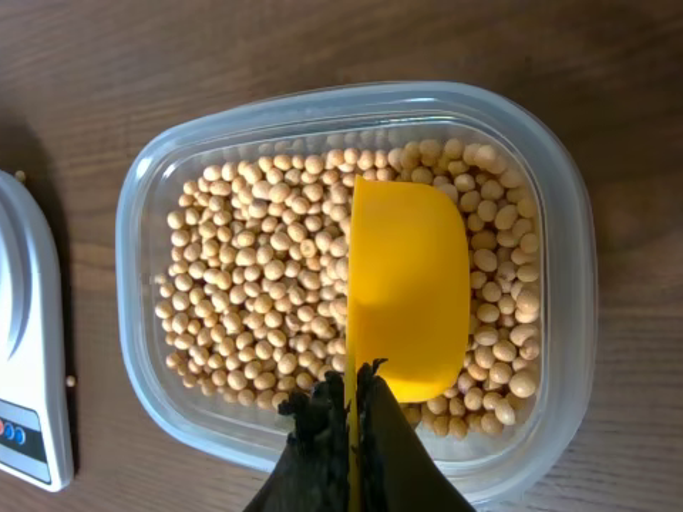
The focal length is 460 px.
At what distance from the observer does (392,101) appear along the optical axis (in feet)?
0.420

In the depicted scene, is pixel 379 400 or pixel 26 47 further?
pixel 26 47

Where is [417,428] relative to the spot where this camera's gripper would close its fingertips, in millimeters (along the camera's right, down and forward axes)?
(25, 21, 54)

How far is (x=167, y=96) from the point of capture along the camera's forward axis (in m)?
0.260

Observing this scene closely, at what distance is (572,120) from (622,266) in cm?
5.6

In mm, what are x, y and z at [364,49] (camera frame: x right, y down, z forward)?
(10, -92, 204)

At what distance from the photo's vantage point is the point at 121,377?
0.293m

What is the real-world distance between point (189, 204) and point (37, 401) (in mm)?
214

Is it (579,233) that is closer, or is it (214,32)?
(579,233)

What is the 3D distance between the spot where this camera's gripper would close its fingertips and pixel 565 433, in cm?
5.6

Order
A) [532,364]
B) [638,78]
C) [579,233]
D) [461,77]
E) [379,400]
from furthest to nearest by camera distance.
[461,77] → [638,78] → [532,364] → [579,233] → [379,400]

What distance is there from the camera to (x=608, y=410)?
0.556ft

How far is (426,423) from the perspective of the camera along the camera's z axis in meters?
0.147

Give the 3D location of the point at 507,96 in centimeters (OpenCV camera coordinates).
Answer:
(6.4, -6.2, 17.8)

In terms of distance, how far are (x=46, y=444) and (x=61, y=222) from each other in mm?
148

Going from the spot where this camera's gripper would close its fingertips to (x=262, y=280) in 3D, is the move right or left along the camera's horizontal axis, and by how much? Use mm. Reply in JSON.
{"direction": "left", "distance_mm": 29}

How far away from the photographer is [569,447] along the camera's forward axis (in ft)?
0.578

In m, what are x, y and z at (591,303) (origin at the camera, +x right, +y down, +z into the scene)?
(0.058, 0.011, 0.108)

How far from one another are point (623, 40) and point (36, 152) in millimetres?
351

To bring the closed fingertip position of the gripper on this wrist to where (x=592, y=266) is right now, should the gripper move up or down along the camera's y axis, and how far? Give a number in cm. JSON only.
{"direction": "up", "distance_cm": 3.2}

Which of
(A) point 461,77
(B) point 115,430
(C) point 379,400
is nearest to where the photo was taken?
(C) point 379,400

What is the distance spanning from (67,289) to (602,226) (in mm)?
318

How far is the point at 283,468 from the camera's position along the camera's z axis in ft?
0.209

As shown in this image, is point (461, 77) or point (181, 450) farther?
point (181, 450)

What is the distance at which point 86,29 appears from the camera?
0.288 meters

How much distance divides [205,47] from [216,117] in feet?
0.380

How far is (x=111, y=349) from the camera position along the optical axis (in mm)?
296
